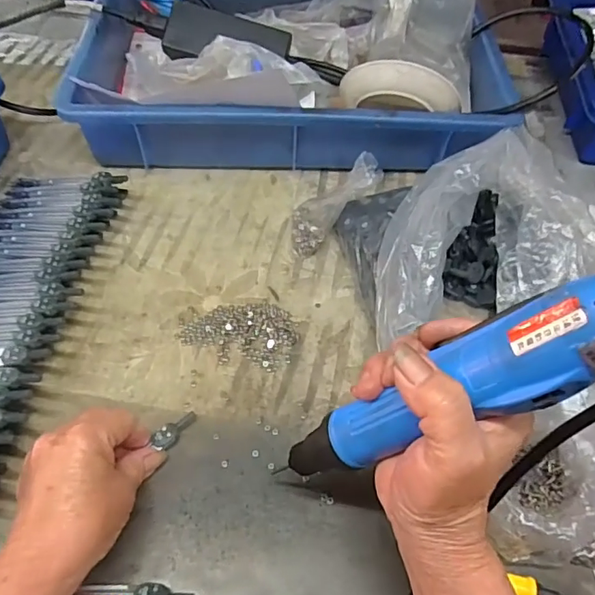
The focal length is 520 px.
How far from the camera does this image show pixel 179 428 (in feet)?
1.218

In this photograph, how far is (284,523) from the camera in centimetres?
34.2

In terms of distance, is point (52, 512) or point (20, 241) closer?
point (52, 512)

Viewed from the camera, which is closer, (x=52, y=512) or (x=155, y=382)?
(x=52, y=512)

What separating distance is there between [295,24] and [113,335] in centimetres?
37.5

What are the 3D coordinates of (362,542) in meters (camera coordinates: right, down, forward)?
(0.042, 0.157, 0.334)

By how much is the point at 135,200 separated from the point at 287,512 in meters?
0.326

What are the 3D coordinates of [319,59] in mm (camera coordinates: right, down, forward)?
(24, -261, 574)

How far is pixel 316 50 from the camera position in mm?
571

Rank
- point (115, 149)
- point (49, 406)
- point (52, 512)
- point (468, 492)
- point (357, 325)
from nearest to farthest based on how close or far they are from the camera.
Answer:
point (468, 492) → point (52, 512) → point (49, 406) → point (357, 325) → point (115, 149)

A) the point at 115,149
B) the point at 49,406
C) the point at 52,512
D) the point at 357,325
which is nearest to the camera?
the point at 52,512

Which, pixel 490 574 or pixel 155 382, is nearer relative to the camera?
pixel 490 574

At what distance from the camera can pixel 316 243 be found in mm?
474

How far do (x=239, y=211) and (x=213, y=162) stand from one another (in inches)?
2.66

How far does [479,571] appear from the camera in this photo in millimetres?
235

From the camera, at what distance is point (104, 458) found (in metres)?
0.298

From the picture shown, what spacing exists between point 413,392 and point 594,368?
7.0cm

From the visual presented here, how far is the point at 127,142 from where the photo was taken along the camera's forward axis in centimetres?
49.2

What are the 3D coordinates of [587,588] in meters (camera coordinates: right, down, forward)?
(0.180, 0.181, 0.325)

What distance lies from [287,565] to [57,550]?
13.7 centimetres

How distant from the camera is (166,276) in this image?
0.457 m

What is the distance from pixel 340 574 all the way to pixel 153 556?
0.118 meters

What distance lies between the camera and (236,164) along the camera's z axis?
0.533 m
